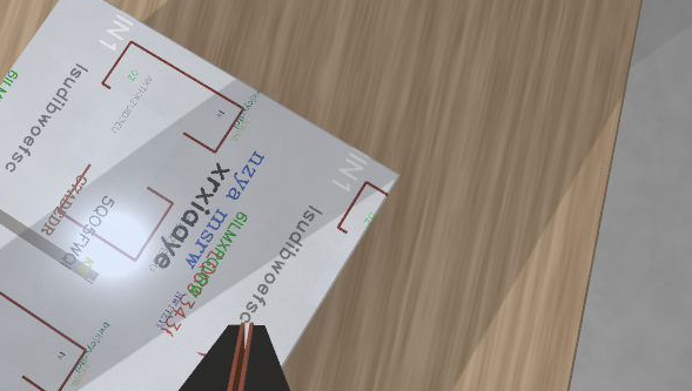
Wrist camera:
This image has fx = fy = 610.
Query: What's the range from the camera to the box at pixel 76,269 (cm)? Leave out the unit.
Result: 24.0
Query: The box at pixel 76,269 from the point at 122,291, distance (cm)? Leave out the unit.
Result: 2.1
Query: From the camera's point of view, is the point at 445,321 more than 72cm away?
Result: No.
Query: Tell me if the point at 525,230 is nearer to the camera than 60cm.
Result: Yes.
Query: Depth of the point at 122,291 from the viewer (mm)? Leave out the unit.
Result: 240
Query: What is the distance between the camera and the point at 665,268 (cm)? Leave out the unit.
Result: 123.3
